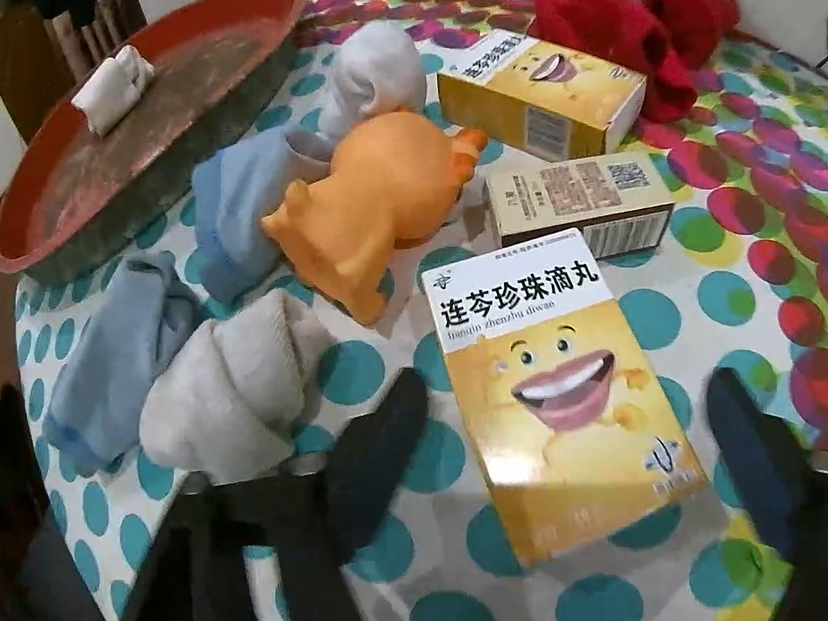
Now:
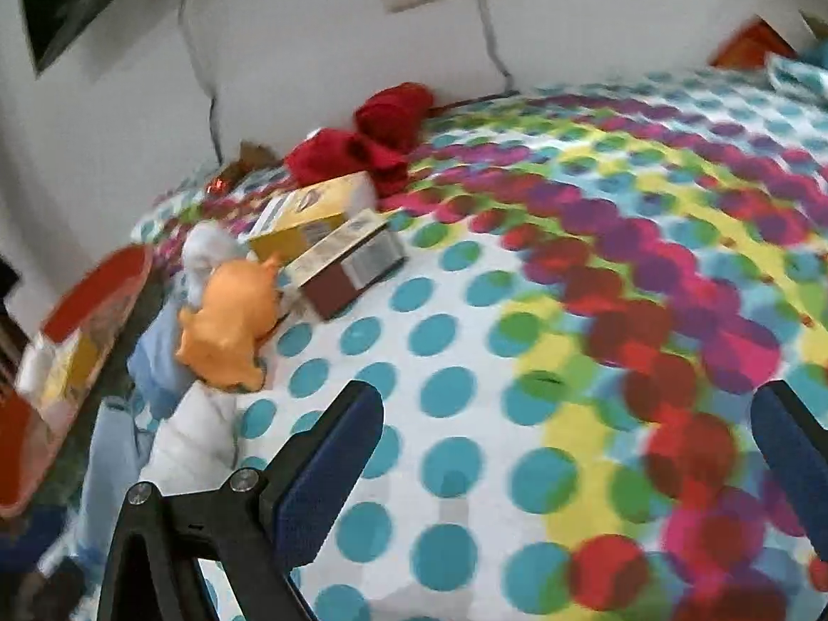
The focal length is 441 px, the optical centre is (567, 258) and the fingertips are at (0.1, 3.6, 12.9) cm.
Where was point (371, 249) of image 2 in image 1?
[628, 226]
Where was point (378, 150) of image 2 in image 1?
[670, 54]
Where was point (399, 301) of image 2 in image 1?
[628, 317]
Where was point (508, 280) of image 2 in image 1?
[772, 385]
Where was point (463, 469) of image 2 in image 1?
[610, 620]
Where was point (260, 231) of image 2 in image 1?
[464, 72]
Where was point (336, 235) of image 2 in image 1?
[586, 172]
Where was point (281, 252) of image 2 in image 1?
[483, 125]
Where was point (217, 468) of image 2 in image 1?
[266, 441]
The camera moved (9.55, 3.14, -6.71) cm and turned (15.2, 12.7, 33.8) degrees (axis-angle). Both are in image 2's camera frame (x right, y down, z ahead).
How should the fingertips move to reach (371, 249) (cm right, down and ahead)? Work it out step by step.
In image 1: (628, 226)
Lens distortion: too large to triangulate
Estimated depth ≈ 21.8 cm
Right of the camera ≈ -10.4 cm
Down from the camera ≈ -0.5 cm
From the fingertips = (right, down, depth) - fingertips = (-10.4, -0.5, 21.8) - (0.1, 3.6, 12.9) = (-10.5, -4.1, 8.9) cm
Between the fingers? no
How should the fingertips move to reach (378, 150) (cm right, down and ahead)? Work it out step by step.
In image 1: (670, 54)
Lens distortion: too large to triangulate
Estimated depth ≈ 29.2 cm
Right of the camera ≈ -13.7 cm
Down from the camera ≈ -7.9 cm
From the fingertips = (right, down, depth) - fingertips = (-13.7, -7.9, 29.2) - (0.1, 3.6, 12.9) = (-13.8, -11.5, 16.3) cm
Between the fingers? no
